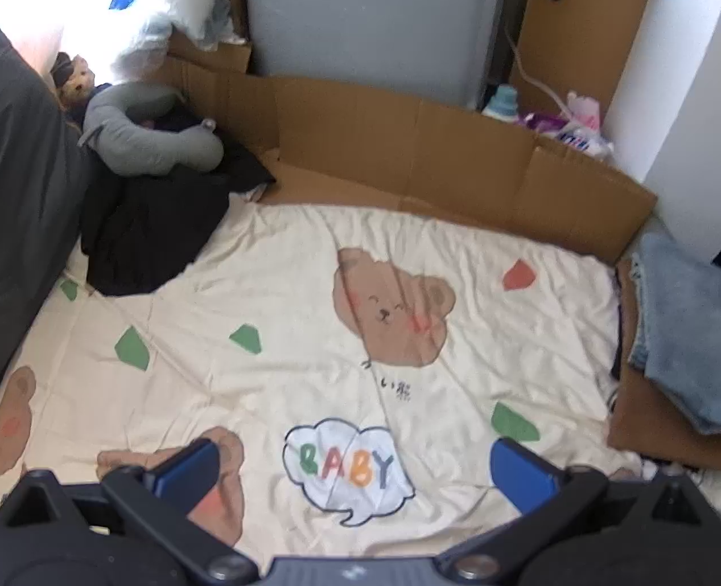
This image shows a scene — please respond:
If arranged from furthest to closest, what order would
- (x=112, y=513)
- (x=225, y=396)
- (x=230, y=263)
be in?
1. (x=230, y=263)
2. (x=225, y=396)
3. (x=112, y=513)

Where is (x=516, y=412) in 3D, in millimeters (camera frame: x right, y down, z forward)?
(204, 151, 515)

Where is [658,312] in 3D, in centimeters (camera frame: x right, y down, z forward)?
(39.1, 1.4, 46.2)

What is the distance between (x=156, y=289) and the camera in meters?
0.602

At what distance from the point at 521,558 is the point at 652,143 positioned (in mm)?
718

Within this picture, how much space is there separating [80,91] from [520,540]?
842mm

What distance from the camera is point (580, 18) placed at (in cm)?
60.3

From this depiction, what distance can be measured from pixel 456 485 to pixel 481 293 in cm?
28.8

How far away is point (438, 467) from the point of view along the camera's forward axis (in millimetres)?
473

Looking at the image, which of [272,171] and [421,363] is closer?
[421,363]

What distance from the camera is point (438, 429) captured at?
50.2 centimetres

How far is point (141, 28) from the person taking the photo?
0.598 metres

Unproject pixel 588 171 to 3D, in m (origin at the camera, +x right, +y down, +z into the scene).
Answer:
(0.329, -0.186, 0.544)

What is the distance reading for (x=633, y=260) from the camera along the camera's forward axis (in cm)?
56.3

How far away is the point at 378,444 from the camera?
0.490m

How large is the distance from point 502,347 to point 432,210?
292 millimetres

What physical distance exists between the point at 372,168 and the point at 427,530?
0.602m

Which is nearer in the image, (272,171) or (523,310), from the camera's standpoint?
(523,310)

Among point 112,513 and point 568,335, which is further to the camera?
point 568,335

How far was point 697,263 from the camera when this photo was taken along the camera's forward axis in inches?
20.28

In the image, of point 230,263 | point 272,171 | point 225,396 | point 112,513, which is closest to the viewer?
point 112,513

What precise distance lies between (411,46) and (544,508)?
2.212ft

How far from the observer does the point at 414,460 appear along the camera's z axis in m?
0.479
